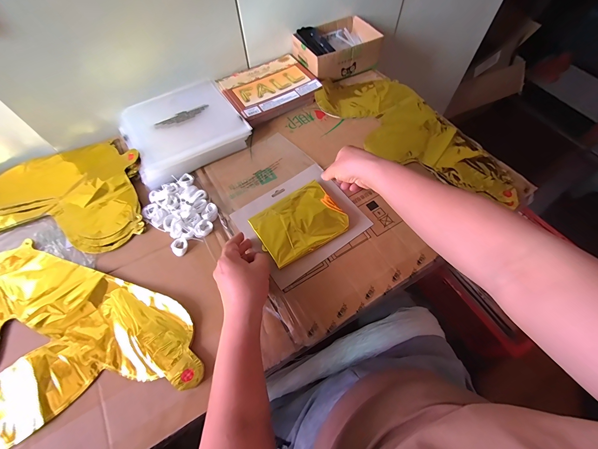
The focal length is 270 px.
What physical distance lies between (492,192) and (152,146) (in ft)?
2.128

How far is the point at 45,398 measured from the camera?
347 millimetres

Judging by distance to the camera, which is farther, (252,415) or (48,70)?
(48,70)

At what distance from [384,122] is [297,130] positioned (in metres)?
0.189

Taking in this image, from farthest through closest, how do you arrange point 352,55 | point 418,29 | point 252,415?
point 418,29, point 352,55, point 252,415

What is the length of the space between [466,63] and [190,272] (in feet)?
4.282

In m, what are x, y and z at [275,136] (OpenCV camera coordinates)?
(-0.051, -0.190, 0.576)

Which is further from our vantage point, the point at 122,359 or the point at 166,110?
the point at 166,110

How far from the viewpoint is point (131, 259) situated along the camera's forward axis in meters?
0.439

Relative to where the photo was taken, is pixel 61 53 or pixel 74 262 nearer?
pixel 74 262

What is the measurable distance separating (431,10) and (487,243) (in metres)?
1.052

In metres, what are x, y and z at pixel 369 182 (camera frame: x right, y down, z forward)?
(0.103, -0.062, 0.391)

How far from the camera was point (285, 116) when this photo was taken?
0.607 metres

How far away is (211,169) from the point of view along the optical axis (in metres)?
0.536

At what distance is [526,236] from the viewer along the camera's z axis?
0.252 m

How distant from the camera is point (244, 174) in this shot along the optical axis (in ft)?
1.720

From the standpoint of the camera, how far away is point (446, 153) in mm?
540

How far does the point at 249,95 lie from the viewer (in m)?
0.606

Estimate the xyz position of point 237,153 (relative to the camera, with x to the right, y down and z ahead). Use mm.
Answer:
(-128, -147, 553)

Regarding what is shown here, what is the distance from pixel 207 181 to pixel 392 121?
406mm

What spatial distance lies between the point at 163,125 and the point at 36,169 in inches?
10.76

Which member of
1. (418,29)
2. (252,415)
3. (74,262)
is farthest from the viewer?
(418,29)

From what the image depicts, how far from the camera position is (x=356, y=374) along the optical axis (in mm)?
452
